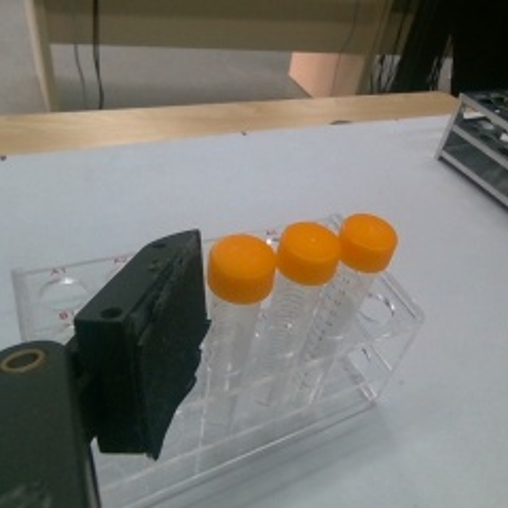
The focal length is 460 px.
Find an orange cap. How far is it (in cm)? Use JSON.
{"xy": [242, 259], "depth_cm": 13.9}
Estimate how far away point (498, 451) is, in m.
0.247
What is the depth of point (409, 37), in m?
1.509
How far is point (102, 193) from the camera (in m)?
0.334
